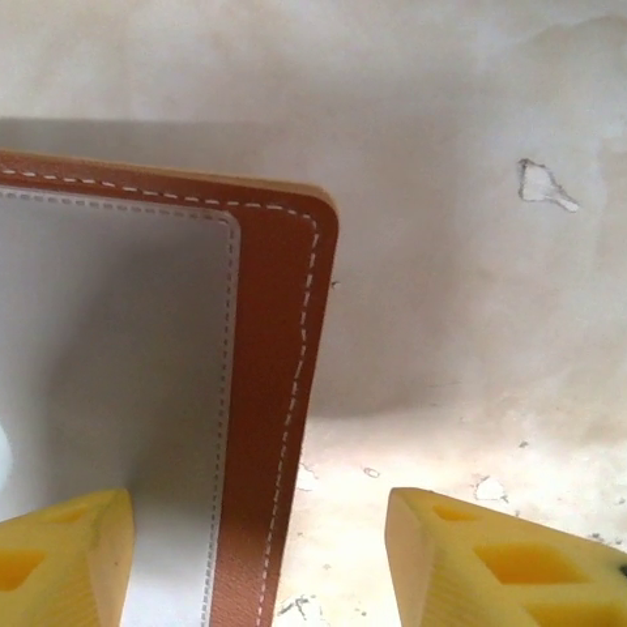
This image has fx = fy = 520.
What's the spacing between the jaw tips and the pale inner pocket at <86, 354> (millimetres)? Approximately 42 mm.
